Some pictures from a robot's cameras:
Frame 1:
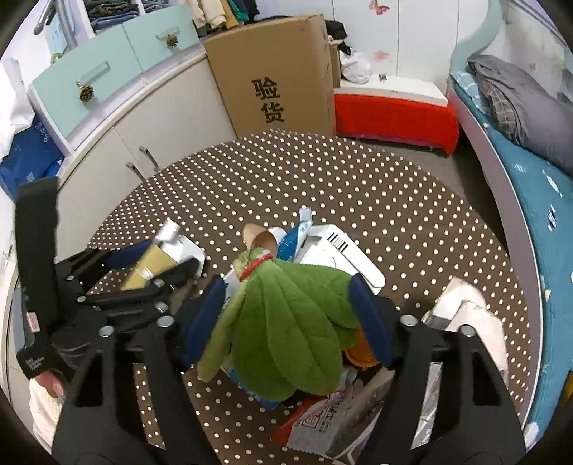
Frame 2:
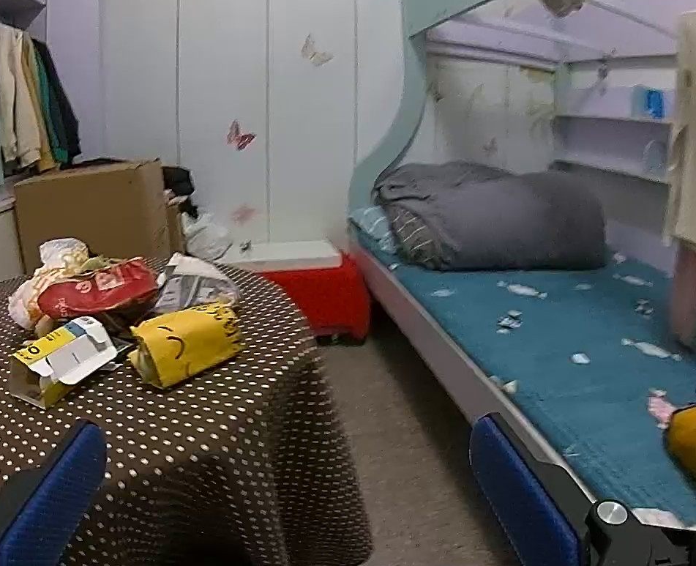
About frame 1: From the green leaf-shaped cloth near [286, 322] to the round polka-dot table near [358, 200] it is 135 millimetres.
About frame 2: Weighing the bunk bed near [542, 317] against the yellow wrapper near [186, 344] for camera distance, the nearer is the yellow wrapper.
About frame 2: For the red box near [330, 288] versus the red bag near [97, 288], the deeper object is the red box.
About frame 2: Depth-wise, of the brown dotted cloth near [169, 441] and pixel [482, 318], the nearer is the brown dotted cloth near [169, 441].
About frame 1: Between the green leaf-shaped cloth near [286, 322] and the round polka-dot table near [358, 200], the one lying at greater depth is the round polka-dot table.
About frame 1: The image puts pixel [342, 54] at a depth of 930 millimetres.
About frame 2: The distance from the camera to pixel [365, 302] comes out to 1845 millimetres.
